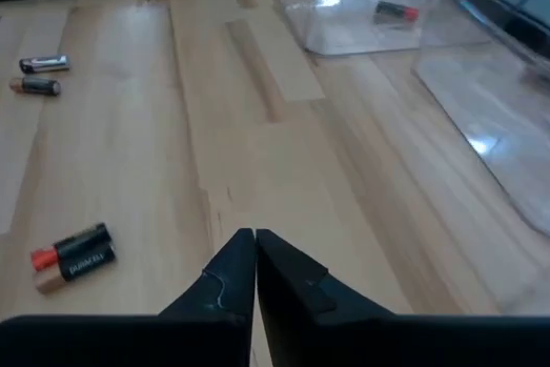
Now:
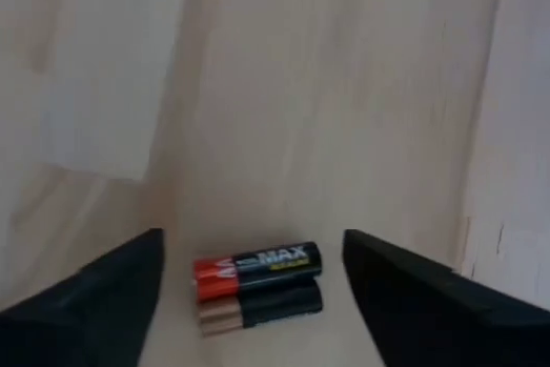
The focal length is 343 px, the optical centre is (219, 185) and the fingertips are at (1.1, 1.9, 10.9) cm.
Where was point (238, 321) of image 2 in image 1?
[60, 276]
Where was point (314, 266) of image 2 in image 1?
[100, 229]
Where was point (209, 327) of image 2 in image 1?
[44, 288]
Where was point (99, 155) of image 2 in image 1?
out of view
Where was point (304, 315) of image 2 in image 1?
[104, 272]
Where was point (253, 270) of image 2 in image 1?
[64, 242]
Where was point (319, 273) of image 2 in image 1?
[106, 235]
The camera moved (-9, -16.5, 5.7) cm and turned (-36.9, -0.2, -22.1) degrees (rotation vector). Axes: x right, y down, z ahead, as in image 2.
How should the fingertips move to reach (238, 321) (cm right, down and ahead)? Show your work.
Match in image 1: (60, 276)
Lens distortion: small
Corrected for the turn = (60, 276) rotated by (36.9, 0.2, 22.1) degrees = (67, -25)
Disparity in y = -25 − 321 = -346 px
Pixels from centre = -25 − 185 = -210 px
Depth = (focal length × move down − pixels from centre × move ahead) ÷ disparity = (343 × (-16.5) − (-210) × 5.7) ÷ (-346) = (-5659.5 − (-1197)) ÷ (-346) = -4462.5 ÷ (-346) = 12.9 cm
Right of the camera = (x − centre x) × depth ÷ focal length = (238 − 219) × 12.9 ÷ 343 = 0.7 cm
Down from the camera = (y − centre y) × depth ÷ focal length = (321 − 185) × 12.9 ÷ 343 = 5.1 cm
From the fingertips = (right, down, depth) − fingertips = (0.7, 5.1, 12.9) − (1.1, 1.9, 10.9) = (-0.4, 3.2, 2.0) cm
Between the fingers? no
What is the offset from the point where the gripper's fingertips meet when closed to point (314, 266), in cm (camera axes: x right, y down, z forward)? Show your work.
Match in image 1: (100, 229)
Lens distortion: small
Corrected for the turn = (100, 229) rotated by (36.9, 0.2, 22.1) degrees = (118, -66)
Disparity in y = -66 − 266 = -332 px
Pixels from centre = -66 − 185 = -251 px
Depth = (focal length × move down − pixels from centre × move ahead) ÷ disparity = (343 × (-16.5) − (-251) × 5.7) ÷ (-332) = (-5659.5 − (-1430.7)) ÷ (-332) = -4228.8 ÷ (-332) = 12.7 cm
Right of the camera = (x − centre x) × depth ÷ focal length = (314 − 219) × 12.7 ÷ 343 = 3.5 cm
Down from the camera = (y − centre y) × depth ÷ focal length = (266 − 185) × 12.7 ÷ 343 = 3.0 cm
From the fingertips = (right, down, depth) − fingertips = (3.5, 3.0, 12.7) − (1.1, 1.9, 10.9) = (2.4, 1.1, 1.8) cm
Between the fingers? maybe
